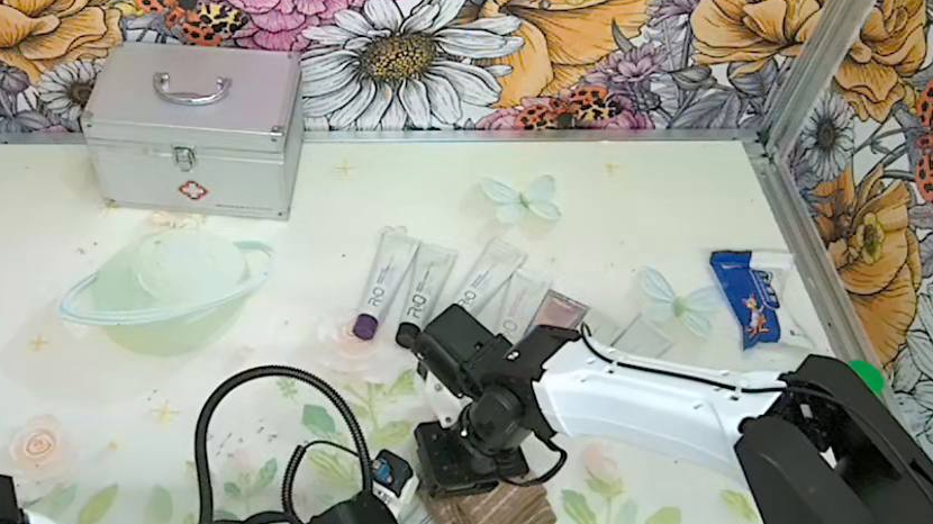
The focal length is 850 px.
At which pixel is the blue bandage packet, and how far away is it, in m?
(749, 291), 1.030 m
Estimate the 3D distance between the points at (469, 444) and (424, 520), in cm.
13.3
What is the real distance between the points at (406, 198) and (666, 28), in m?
0.41
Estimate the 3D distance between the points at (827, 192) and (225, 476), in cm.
88.9
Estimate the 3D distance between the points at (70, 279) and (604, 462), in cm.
67.8
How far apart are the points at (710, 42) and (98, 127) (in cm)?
81.6
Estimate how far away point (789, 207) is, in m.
1.21
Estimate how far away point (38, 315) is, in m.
1.05
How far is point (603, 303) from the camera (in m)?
1.06
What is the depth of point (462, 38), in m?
1.15
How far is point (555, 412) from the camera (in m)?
0.64
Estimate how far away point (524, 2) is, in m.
1.10
